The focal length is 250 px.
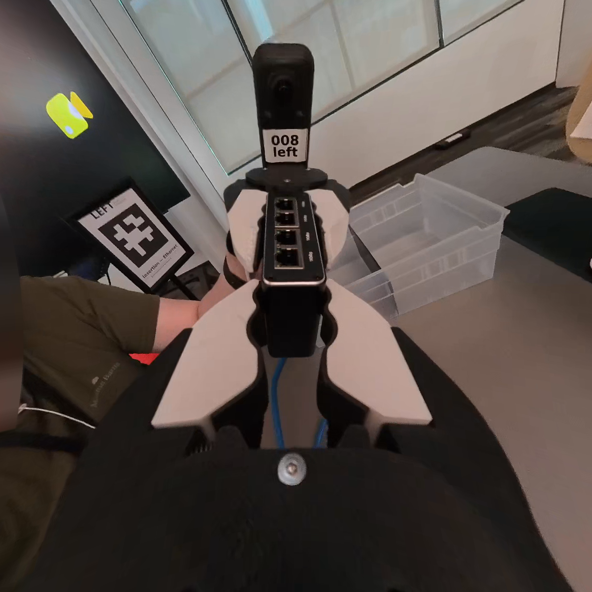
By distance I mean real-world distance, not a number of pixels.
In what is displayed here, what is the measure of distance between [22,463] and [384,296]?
18.77 inches

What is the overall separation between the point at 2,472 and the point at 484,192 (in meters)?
0.817

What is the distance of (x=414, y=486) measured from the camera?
0.048 meters

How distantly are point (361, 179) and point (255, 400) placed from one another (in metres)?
3.048

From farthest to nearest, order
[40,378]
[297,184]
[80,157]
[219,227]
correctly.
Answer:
[219,227], [80,157], [40,378], [297,184]

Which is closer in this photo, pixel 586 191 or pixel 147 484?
pixel 147 484

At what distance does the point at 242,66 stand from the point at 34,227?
82.96 inches

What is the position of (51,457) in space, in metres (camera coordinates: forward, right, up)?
(0.305, -0.301, -0.198)

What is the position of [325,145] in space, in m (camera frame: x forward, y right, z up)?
(2.527, 0.300, 1.526)

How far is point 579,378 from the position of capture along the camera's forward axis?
0.227 m

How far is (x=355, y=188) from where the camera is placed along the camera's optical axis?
9.079 ft

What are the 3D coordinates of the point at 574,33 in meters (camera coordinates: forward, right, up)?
(2.039, 2.287, 2.158)

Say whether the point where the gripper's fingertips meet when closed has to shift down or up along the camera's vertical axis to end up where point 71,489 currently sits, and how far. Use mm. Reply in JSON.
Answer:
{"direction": "down", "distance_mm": 46}

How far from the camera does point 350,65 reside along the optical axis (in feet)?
7.327

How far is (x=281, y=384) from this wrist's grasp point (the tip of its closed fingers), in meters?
0.274

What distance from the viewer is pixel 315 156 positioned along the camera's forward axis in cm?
257.5

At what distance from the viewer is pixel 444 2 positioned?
2038 mm

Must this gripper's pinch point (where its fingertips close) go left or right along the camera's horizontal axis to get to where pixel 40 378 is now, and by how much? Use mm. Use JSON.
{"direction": "left", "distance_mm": 339}

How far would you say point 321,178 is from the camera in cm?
21.1

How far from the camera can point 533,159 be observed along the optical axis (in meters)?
0.484

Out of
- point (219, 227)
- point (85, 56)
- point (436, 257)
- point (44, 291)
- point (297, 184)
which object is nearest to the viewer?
point (297, 184)

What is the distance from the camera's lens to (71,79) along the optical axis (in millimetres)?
1023

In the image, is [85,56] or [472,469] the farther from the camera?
[85,56]

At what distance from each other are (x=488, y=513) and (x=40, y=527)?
0.446 m

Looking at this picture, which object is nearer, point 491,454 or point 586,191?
point 491,454

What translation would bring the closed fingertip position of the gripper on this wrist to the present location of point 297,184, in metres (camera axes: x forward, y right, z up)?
(0.058, 0.003, 0.084)

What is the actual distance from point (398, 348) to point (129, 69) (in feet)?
10.118
